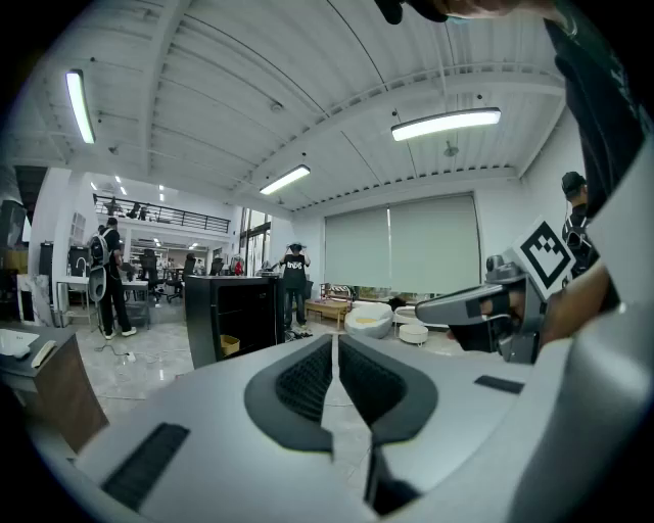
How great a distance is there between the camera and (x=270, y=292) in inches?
32.73

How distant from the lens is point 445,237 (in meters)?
2.592

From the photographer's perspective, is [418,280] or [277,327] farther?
[418,280]

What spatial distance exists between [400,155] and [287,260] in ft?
8.645

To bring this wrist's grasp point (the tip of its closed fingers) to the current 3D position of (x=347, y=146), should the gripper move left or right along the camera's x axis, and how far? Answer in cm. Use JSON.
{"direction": "right", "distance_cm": 26.1}

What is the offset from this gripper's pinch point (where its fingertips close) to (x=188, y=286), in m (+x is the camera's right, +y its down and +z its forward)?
(-0.679, 0.070, 0.468)

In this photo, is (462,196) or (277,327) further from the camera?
(462,196)

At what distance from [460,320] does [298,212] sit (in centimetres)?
461.8

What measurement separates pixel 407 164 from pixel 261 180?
2767mm

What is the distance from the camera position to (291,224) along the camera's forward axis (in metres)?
4.586

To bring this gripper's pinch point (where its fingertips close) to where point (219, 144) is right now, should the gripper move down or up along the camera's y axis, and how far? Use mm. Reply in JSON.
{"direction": "up", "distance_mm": 1765}

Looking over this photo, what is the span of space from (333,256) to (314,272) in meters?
0.643

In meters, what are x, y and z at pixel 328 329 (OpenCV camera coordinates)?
(-0.020, 1.295, 2.746)

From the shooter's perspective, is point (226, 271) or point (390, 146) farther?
point (226, 271)

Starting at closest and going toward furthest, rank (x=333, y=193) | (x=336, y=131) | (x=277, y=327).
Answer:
(x=277, y=327) < (x=336, y=131) < (x=333, y=193)

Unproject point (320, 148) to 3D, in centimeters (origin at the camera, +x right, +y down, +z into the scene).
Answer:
(-13.8, -167.2, 200.0)

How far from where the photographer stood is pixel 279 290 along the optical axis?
83.6cm

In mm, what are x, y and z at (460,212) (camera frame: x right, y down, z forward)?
(2564, -937, 2422)

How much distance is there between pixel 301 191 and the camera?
3357 millimetres

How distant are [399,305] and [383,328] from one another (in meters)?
0.764

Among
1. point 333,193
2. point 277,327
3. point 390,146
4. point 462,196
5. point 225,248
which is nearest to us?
point 277,327

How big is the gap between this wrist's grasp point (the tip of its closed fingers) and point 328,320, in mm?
3426

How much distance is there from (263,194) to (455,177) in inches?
161.16

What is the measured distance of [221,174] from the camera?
7.555 ft

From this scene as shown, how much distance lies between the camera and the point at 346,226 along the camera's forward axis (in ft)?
12.365

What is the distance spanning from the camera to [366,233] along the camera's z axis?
348.5cm

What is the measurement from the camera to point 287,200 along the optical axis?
3.806 metres
